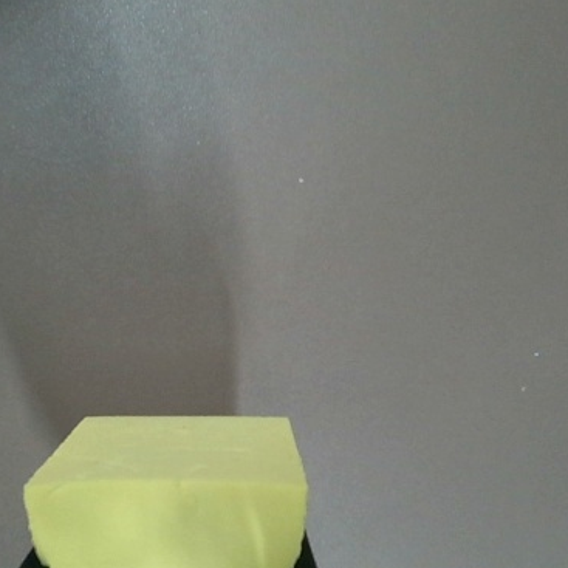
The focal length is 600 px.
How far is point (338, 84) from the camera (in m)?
0.218
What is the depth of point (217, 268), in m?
0.224
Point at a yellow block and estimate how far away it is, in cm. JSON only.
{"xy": [167, 520], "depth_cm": 13.3}
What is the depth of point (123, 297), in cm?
22.2
